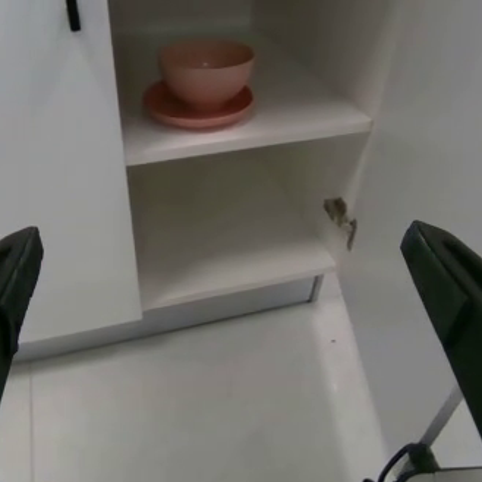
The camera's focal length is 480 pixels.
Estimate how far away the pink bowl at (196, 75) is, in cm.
68.7
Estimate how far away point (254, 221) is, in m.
0.946
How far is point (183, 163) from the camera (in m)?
1.054
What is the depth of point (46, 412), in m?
0.791
